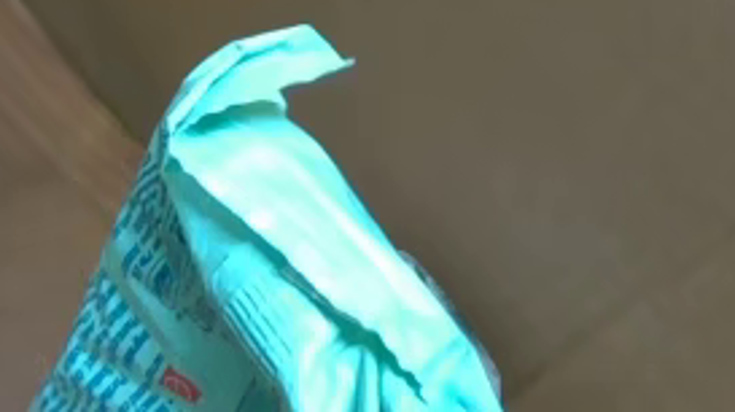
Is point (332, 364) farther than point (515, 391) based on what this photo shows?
No

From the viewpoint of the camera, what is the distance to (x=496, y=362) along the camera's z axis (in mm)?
396

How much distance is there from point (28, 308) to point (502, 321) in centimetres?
20.6

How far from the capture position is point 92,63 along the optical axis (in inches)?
19.03

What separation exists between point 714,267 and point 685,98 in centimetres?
6.4

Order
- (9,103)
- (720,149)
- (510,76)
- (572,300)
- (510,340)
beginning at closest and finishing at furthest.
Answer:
(720,149) < (510,76) < (572,300) < (510,340) < (9,103)

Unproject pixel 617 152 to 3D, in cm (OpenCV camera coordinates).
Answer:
(9.2, -2.0, 31.3)

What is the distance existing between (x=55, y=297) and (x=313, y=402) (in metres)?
0.343

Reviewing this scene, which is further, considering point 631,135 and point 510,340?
point 510,340

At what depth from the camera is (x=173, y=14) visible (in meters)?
0.443

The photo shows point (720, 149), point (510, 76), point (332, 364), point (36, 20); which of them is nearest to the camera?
point (332, 364)

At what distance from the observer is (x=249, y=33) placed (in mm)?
412

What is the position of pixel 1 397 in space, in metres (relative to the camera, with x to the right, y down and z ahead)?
(-0.147, 0.076, 0.365)

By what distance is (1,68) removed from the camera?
45.7 centimetres

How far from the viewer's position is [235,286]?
0.292ft

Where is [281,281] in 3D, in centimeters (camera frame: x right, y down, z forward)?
(-0.9, 0.7, 9.0)

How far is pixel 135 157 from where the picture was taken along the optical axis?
46.1 centimetres

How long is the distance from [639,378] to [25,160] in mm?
302

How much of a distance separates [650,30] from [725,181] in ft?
0.189

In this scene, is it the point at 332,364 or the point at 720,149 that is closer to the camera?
the point at 332,364

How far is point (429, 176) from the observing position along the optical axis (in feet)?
1.235

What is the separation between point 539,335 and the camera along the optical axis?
0.374 m

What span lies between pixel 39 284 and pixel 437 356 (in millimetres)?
345
